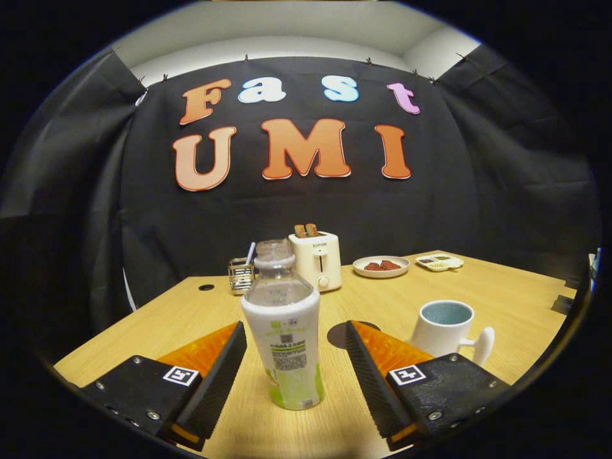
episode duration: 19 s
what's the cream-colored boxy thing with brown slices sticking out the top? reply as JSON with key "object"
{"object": "toaster"}
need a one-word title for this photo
Tabletop
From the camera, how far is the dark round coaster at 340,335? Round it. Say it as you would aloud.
thirty-one centimetres
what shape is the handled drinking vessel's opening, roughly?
round
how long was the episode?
The episode lasted 19 seconds.
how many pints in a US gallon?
8 pints
